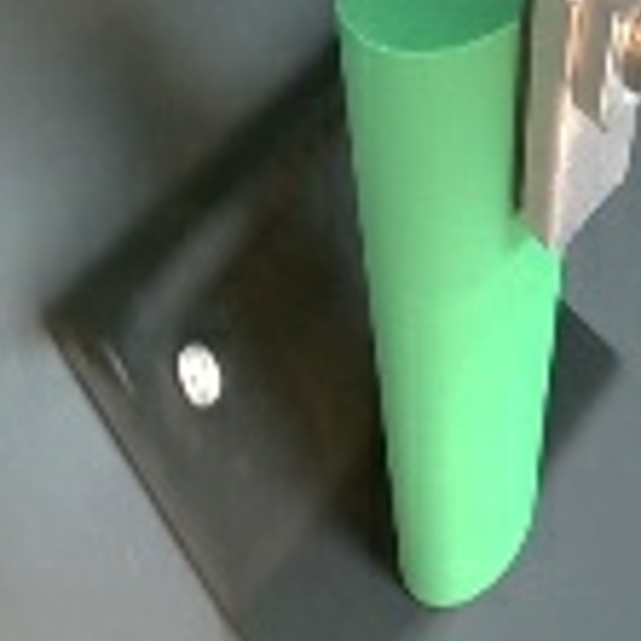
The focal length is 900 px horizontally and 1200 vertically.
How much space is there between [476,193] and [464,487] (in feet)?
0.233

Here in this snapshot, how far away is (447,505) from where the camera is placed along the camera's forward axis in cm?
19.5

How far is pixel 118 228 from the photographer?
23.6 centimetres

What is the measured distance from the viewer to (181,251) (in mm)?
181

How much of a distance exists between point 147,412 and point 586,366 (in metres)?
0.125

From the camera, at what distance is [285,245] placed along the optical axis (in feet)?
0.813

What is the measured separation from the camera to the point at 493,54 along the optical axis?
0.116 metres

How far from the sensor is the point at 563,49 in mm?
107

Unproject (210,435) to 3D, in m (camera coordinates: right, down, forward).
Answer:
(-0.028, 0.022, 0.242)

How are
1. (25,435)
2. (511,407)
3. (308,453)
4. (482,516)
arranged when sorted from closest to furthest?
(511,407) < (482,516) < (25,435) < (308,453)

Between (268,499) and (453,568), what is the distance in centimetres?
5.7

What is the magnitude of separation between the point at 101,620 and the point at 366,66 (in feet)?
0.515

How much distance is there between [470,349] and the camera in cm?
15.8

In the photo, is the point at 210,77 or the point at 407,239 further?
the point at 210,77

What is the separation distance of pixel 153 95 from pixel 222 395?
6.1 centimetres

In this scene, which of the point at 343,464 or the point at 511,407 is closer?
the point at 511,407

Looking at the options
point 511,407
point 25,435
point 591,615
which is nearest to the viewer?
point 511,407

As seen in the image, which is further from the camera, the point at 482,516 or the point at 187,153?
the point at 187,153

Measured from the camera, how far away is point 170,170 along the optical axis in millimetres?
241

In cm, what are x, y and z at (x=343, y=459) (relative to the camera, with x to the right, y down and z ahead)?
(0.7, 2.9, 25.8)

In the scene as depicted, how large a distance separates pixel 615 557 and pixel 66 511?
0.616 ft

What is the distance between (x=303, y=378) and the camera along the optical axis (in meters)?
0.252

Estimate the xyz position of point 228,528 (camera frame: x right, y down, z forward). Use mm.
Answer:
(-24, 41, 245)
